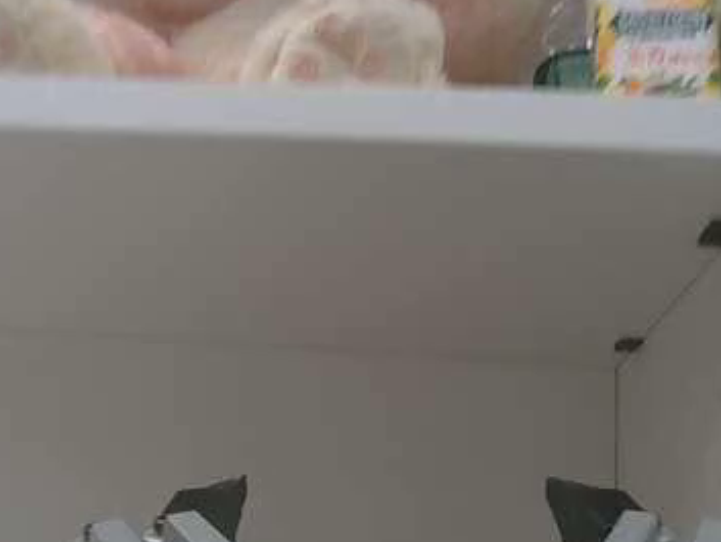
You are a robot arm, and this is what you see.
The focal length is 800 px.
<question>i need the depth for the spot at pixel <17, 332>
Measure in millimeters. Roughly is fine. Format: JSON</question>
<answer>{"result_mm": 473}</answer>
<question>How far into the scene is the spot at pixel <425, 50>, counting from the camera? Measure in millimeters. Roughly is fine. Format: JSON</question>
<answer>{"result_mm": 265}</answer>
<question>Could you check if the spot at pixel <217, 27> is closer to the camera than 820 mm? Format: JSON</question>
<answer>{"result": true}</answer>
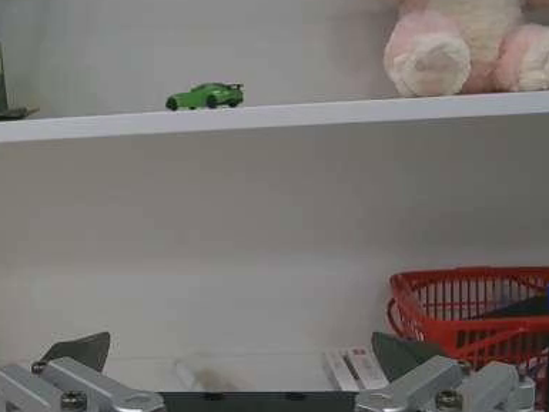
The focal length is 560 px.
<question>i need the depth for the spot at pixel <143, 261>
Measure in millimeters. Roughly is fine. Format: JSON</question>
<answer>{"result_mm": 756}</answer>
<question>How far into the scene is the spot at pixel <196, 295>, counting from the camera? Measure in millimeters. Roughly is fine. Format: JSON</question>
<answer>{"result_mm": 769}</answer>
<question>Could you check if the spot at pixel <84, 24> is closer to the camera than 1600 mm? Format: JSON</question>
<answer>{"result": true}</answer>
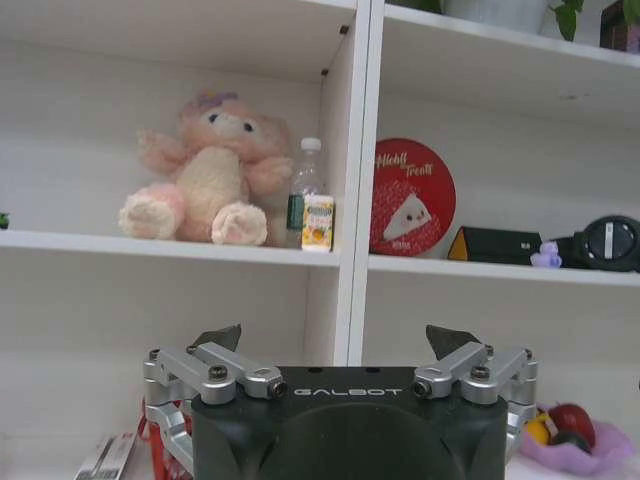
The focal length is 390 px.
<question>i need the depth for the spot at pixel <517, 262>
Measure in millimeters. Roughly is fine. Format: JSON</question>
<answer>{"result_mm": 716}</answer>
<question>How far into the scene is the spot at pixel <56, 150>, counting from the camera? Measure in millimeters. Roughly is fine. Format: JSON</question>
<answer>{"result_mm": 670}</answer>
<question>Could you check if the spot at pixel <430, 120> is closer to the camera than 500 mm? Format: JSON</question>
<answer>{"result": false}</answer>
